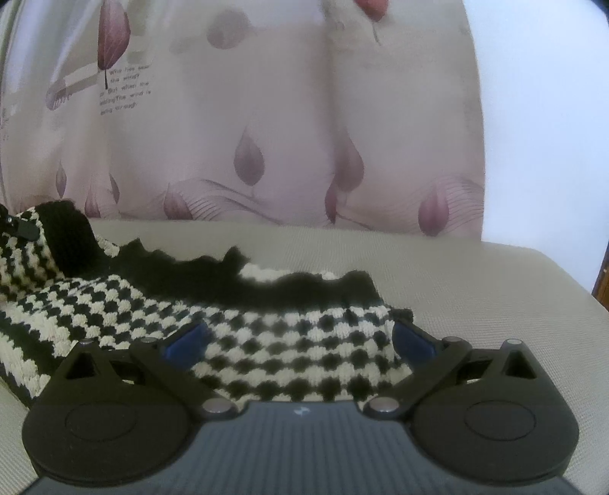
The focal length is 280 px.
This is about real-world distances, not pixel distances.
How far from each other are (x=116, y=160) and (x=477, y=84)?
61.4cm

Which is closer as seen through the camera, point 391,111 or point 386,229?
point 391,111

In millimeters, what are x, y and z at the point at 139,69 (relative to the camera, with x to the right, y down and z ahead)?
(-263, -300, 332)

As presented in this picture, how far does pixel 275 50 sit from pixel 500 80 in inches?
14.02

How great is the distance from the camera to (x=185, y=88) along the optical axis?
0.371m

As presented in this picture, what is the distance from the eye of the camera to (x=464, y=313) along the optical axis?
0.735ft

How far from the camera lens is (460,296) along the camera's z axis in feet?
0.823

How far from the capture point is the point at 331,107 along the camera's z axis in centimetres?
36.5

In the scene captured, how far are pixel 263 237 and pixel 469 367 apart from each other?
34.1 cm

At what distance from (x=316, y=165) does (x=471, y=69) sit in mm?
290

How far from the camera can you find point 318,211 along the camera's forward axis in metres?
0.434

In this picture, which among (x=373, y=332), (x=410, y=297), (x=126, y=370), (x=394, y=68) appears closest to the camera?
(x=126, y=370)

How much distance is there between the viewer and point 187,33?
1.068 ft

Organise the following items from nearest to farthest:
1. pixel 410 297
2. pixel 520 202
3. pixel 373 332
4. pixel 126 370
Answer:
pixel 126 370 → pixel 373 332 → pixel 410 297 → pixel 520 202

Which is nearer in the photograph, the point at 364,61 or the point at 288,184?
the point at 364,61

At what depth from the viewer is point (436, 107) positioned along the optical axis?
327 millimetres

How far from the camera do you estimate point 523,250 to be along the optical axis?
0.367 metres

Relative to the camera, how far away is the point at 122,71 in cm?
31.9

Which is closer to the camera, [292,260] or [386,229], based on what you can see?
[292,260]

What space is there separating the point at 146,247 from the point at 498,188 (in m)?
0.547

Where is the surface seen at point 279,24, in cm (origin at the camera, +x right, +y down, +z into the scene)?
(-3.1, -34.2, 31.7)

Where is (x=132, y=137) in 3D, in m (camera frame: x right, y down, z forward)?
(-0.287, -0.199, 0.390)

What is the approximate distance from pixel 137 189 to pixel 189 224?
12.7 cm
